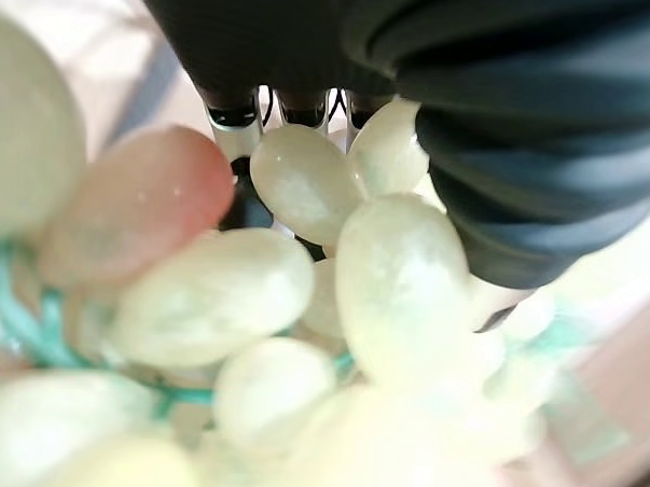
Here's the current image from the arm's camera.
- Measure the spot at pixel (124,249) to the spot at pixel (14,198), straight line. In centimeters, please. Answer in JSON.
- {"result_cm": 3.4}
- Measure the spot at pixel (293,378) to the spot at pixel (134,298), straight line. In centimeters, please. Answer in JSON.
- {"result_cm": 4.0}
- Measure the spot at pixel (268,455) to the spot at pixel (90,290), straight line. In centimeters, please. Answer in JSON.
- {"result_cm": 5.9}
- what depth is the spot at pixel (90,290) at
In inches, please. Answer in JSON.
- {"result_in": 3.3}
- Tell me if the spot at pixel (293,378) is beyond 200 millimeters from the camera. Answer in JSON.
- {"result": false}
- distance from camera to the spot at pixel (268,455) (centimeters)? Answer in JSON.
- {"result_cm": 7.3}
